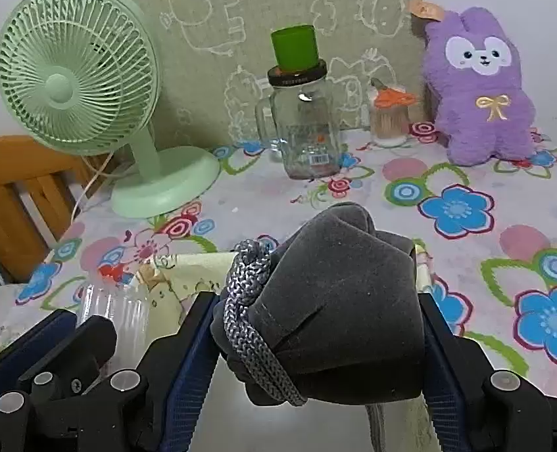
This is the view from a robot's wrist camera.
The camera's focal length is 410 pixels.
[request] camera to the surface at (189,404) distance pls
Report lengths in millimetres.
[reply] Depth: 83 millimetres.
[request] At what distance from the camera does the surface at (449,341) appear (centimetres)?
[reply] It's about 8.7 centimetres away.
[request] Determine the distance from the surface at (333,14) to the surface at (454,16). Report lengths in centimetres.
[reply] I'd say 17.1 centimetres.
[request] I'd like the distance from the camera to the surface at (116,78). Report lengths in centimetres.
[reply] 37.8 centimetres or so.
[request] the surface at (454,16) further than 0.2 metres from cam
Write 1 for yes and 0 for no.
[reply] 1
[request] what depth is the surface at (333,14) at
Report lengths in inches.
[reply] It's roughly 20.1 inches from the lens.
